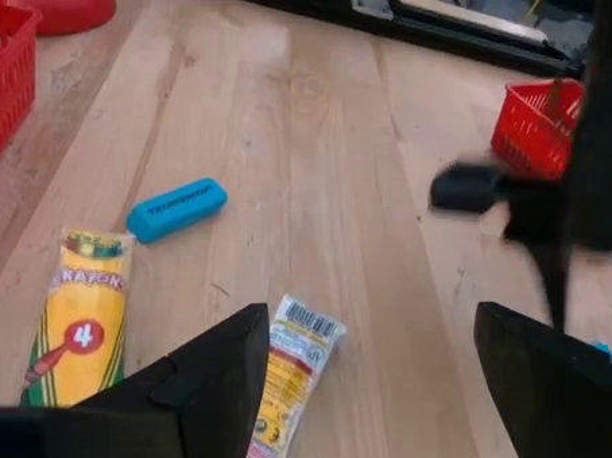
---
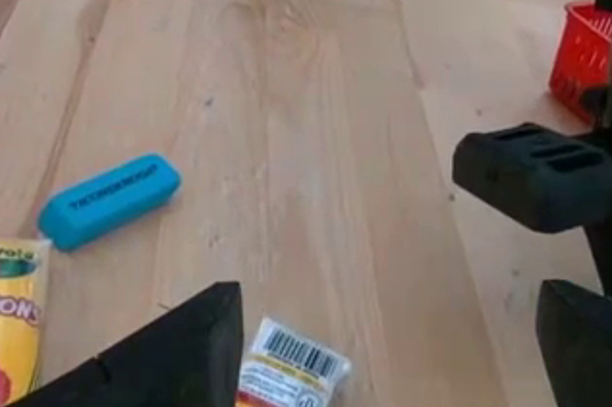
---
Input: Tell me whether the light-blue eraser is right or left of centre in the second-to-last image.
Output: Left.
